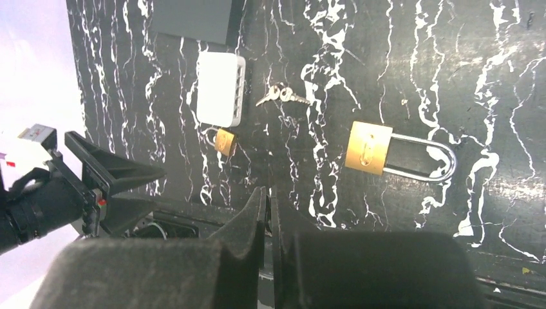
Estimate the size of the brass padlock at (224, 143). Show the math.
Real size ~ 3.5 cm
Edge pixels: (220, 152), (230, 132)
Size in pixels = sqrt((230 - 220)**2 + (152 - 132)**2) = 22 px
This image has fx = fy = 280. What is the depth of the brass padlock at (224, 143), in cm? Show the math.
Depth = focal length * real size / size in pixels = 280 * 3.5 / 22 = 44.5 cm
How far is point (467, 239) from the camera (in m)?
0.300
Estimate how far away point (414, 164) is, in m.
0.315
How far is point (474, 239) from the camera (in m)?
0.297
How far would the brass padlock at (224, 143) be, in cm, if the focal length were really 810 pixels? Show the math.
Depth = focal length * real size / size in pixels = 810 * 3.5 / 22 = 128.9 cm
